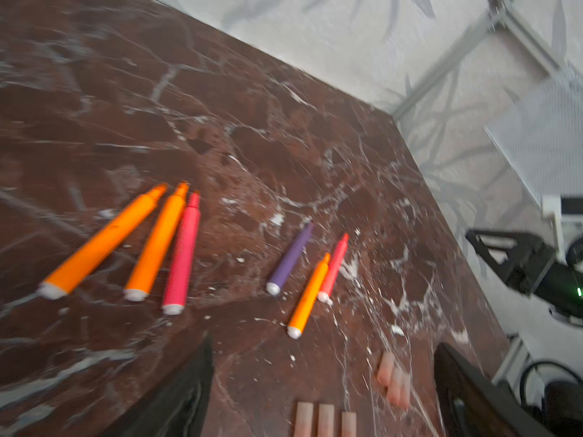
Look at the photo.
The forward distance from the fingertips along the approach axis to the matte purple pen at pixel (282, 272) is 17.0 cm.
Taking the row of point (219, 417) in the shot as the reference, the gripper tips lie above it.
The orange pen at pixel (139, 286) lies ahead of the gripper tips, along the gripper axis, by 9.5 cm.
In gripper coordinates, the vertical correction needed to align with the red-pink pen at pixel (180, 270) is 5.3 cm down.
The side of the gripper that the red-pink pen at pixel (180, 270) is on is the left.
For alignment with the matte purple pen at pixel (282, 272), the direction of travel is left.
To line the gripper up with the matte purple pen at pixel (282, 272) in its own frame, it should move 4.6 cm left and 9.5 cm down.
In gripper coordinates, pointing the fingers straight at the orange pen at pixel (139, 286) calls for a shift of 14.8 cm left and 4.8 cm down.
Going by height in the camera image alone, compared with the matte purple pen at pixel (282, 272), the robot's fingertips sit lower.
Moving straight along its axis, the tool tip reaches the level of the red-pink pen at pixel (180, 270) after 11.9 cm.
